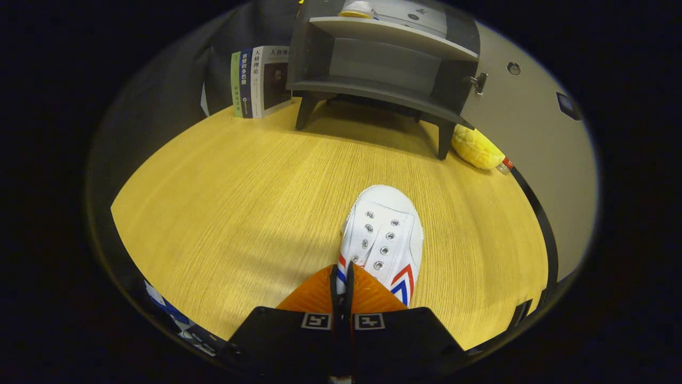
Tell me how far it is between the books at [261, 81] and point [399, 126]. Looks like 390 mm.
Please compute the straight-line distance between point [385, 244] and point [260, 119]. Best guess: 448 mm.
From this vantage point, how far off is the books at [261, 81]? The camera is 290 mm from the books at [261, 81].
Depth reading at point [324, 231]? It's about 205 mm away.
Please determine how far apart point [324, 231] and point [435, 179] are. Close to 227 mm.
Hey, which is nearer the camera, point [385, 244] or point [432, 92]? Point [385, 244] is nearer the lens.
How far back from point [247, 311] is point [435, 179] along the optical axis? About 167 mm.
